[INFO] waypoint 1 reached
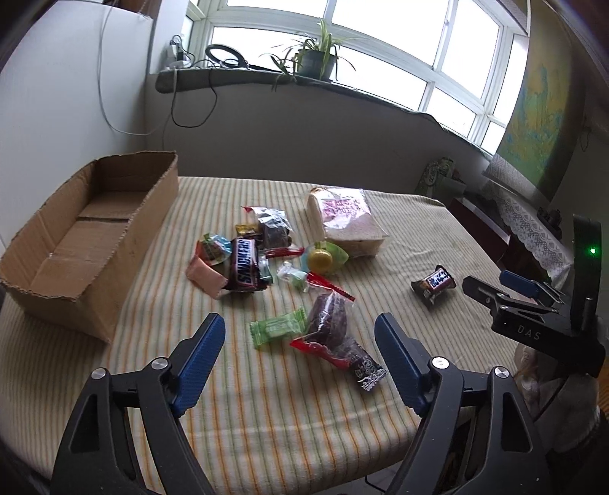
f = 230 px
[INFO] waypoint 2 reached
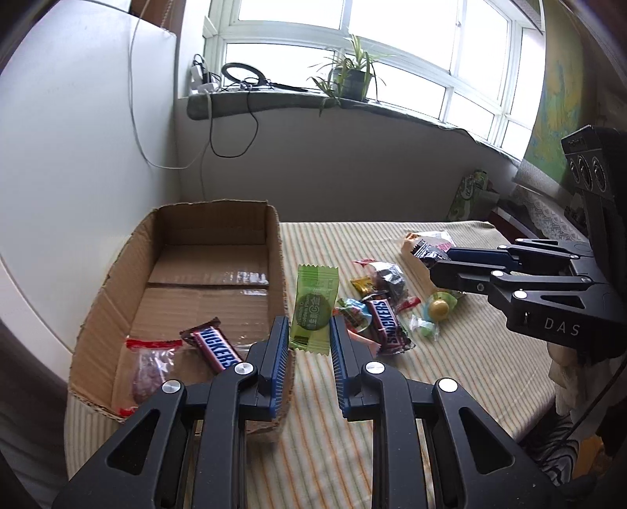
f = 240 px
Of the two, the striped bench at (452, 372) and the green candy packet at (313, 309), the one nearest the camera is the green candy packet.
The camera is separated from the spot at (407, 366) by 8.3 inches.
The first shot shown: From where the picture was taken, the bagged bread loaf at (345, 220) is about 11.2 inches away.
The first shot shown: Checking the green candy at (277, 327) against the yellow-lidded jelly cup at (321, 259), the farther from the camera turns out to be the yellow-lidded jelly cup.
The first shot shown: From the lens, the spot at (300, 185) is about 15.8 inches away.
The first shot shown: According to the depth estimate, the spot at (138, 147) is 21.8 inches from the camera.
